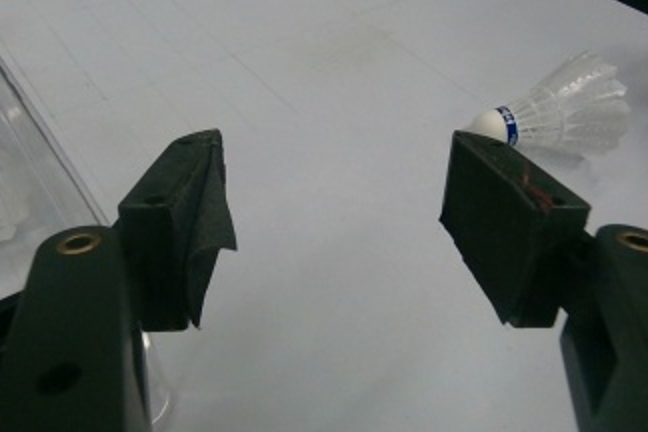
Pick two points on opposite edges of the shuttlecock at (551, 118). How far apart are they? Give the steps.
True span ≈ 5.1 cm
Edge pixels: (533, 88), (575, 156)
Apparent span = √((575 − 533)² + (156 − 88)²) = 80 px
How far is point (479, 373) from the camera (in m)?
0.183
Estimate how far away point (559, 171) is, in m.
0.273
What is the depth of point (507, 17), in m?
0.401
